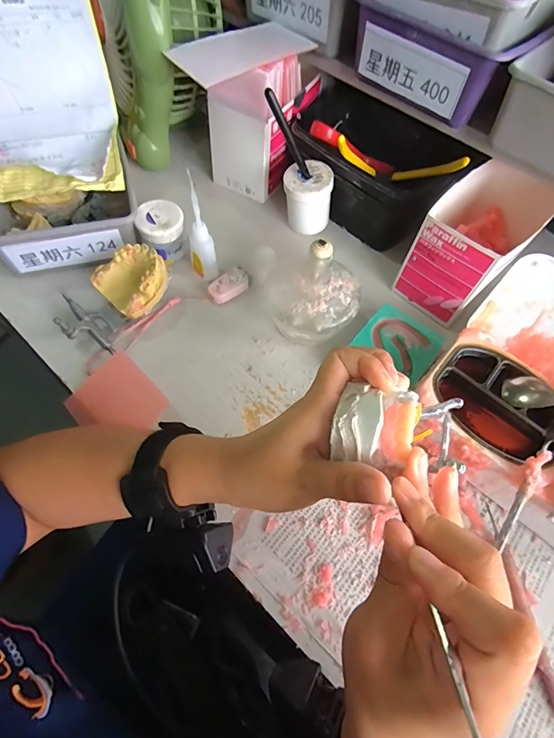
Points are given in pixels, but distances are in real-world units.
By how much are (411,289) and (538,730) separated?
377 mm

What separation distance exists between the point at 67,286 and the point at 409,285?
38.0 centimetres

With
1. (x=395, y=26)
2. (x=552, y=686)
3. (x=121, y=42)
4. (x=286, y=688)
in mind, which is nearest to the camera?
(x=286, y=688)

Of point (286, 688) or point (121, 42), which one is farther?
point (121, 42)

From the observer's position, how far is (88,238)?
385 mm

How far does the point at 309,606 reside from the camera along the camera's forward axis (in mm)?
283

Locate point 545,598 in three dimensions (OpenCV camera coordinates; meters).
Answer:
(0.213, 0.182, 0.298)

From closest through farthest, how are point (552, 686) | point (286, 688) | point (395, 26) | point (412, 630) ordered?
point (412, 630) → point (286, 688) → point (552, 686) → point (395, 26)

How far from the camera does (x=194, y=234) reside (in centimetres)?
38.6

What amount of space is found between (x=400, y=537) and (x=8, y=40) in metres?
0.573

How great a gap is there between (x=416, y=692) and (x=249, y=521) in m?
0.178

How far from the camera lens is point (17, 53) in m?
0.396

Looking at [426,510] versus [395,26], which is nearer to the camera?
[426,510]

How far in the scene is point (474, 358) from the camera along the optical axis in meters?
0.348

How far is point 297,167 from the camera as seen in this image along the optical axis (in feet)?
1.447

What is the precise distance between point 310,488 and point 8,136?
0.480 metres

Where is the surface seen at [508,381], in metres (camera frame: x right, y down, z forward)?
(0.212, 0.011, 0.344)

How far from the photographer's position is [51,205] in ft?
1.392

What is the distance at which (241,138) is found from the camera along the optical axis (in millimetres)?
452

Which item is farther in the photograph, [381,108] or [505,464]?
[381,108]

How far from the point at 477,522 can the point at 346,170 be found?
39.0 cm

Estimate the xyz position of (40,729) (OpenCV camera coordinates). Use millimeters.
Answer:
(-134, 204, 213)

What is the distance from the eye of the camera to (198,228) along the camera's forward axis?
383 mm
